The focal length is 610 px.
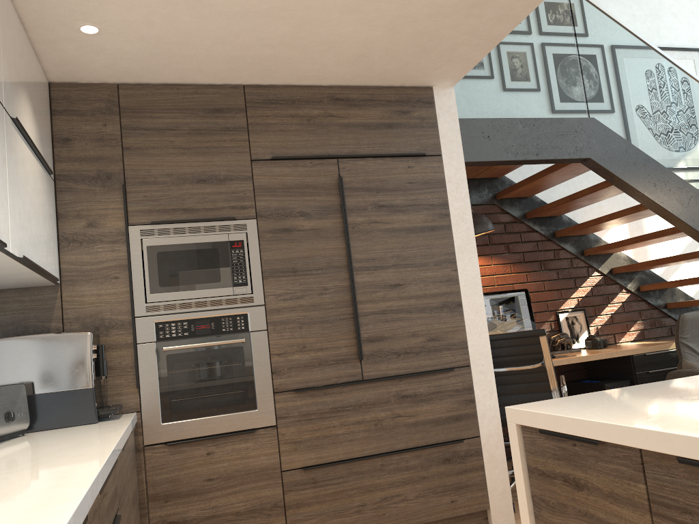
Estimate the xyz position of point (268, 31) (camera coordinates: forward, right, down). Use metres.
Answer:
(2.58, -0.35, -0.98)

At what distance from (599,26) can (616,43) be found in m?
0.16

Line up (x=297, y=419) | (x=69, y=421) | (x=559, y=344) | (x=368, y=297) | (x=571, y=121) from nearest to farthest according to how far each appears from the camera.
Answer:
1. (x=69, y=421)
2. (x=297, y=419)
3. (x=368, y=297)
4. (x=571, y=121)
5. (x=559, y=344)

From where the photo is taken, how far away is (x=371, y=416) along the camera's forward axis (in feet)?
9.85

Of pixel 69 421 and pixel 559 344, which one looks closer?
pixel 69 421

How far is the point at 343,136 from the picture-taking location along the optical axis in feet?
10.4

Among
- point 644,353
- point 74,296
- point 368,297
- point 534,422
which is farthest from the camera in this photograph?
point 644,353

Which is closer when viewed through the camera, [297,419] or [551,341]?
[297,419]

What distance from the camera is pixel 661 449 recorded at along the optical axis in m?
1.09

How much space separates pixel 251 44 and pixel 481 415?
2.15 m

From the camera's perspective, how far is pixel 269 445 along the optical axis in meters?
2.85

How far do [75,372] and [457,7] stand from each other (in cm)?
217

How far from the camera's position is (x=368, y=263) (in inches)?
123

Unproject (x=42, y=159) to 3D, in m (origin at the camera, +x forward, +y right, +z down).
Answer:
(2.45, -1.24, -0.42)

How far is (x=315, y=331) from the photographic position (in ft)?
9.80

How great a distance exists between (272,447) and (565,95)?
9.19ft

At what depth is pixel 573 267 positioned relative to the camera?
5.06 meters

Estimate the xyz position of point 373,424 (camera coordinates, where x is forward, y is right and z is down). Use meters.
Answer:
(3.00, 0.12, 0.80)

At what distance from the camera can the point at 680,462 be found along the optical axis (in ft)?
3.45

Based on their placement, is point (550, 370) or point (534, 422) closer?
point (534, 422)

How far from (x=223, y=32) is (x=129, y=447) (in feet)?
5.69

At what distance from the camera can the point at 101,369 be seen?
2.53 m

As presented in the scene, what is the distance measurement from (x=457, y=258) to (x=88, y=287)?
184cm
